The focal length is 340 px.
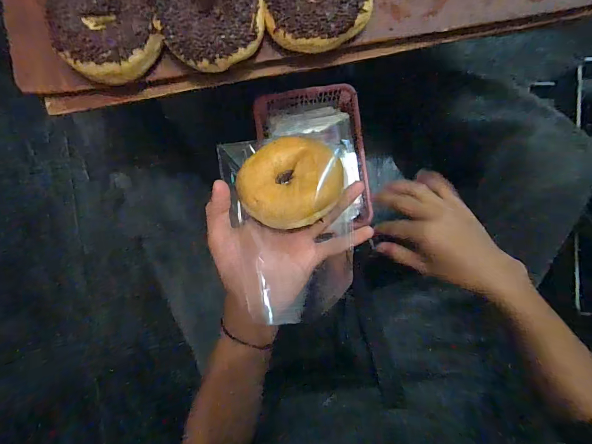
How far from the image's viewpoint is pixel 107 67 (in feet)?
0.95

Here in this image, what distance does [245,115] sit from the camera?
64.8 centimetres

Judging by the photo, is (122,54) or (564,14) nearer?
(122,54)

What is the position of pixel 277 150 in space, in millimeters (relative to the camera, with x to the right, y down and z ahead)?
(-16, -65, 312)

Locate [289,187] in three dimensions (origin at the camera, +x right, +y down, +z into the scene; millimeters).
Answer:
(-5, -29, 292)

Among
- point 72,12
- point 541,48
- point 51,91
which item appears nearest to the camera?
point 72,12

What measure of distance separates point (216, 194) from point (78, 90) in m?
0.17

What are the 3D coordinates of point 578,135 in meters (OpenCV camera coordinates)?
(0.330, -0.101, 0.403)

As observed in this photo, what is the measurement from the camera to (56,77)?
311 millimetres

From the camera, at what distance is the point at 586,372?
335 millimetres

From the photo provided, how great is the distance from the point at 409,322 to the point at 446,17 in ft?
1.10

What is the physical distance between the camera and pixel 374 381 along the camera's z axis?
0.43 meters

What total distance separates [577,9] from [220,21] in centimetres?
32.8

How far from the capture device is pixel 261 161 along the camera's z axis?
0.31m

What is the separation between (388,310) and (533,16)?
34.6 cm

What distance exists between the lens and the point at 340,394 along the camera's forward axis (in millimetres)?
427

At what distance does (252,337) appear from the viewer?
30.4 cm

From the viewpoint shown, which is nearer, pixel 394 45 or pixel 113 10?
pixel 113 10

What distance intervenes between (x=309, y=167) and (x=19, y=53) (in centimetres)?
28.1

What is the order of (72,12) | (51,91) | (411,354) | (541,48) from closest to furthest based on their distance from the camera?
(72,12) < (51,91) < (411,354) < (541,48)

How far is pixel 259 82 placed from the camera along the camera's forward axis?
630mm

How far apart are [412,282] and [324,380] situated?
6.60 inches
